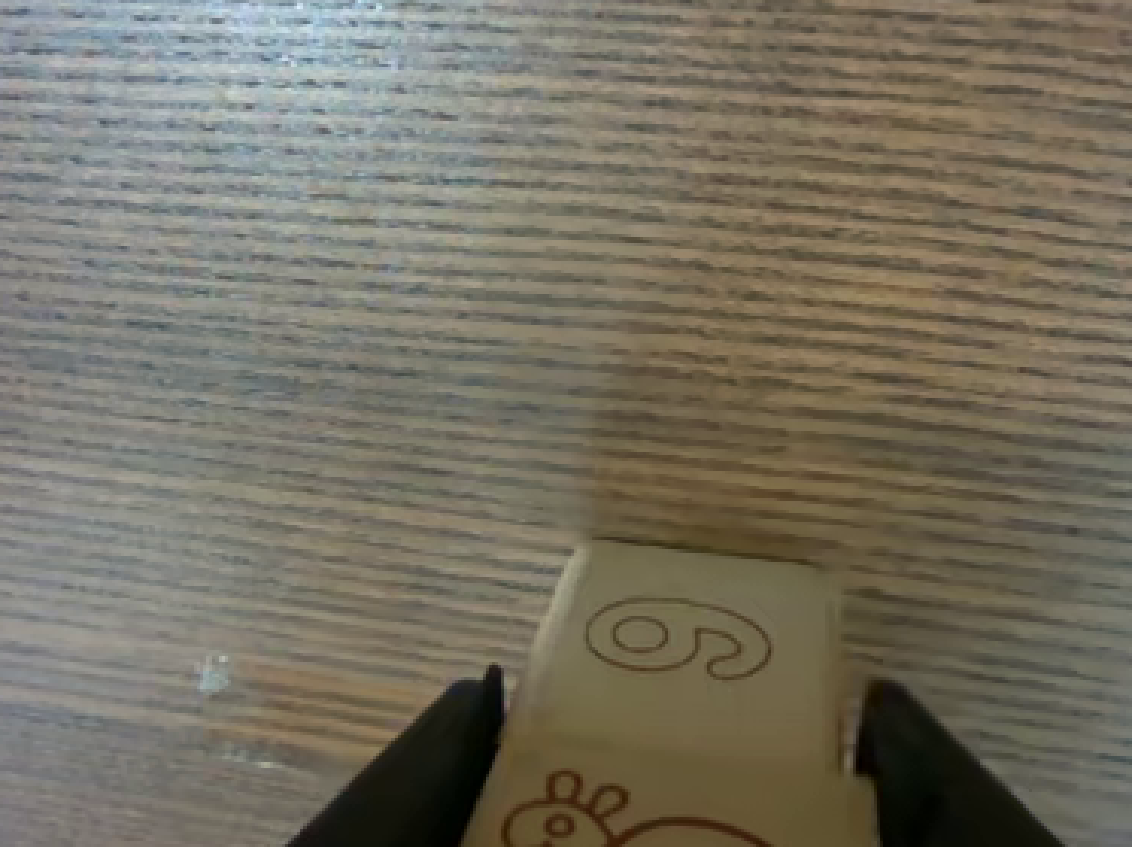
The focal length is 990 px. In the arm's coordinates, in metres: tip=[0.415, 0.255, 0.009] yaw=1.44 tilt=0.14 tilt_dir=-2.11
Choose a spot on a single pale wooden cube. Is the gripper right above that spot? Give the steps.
Single pale wooden cube: at (696, 702)
Spot straight below the gripper: (702, 602)
Offset right in the picture ~ 0.003 m
Offset up in the picture ~ 0.009 m (measured parallel to the ground, though from here the point appears below the landing spot)
Picture right, in the arm's axes = (cos(yaw), sin(yaw)) = (cos(1.44), sin(1.44)) = (0.130, 0.991)
Picture up, in the arm's axes = (-sin(yaw), cos(yaw)) = (-0.991, 0.130)
Move = offset right * picture right + offset up * picture up = 0.003 * (0.130, 0.991) + 0.009 * (-0.991, 0.130) = (-0.009, 0.004) m
New position = tip + move = (0.415, 0.255) + (-0.009, 0.004) = (0.406, 0.259) m
Distance to move = sqrt((-0.009)**2 + 0.004**2) = 0.010 m
Lined up (within 0.02 m)? 0.010 < 0.02, so yes
